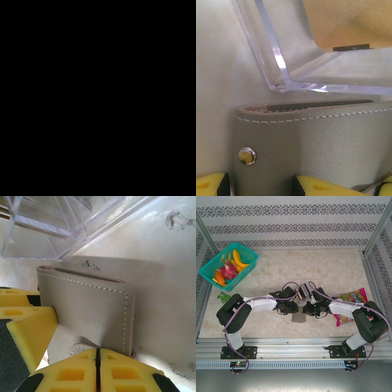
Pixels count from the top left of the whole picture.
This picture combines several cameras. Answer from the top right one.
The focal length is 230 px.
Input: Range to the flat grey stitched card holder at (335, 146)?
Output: Estimated at 93 millimeters.
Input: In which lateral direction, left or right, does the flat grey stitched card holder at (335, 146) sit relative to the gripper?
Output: It's right for the flat grey stitched card holder at (335, 146).
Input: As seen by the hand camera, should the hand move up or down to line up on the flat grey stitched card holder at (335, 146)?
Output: Nudge it up.
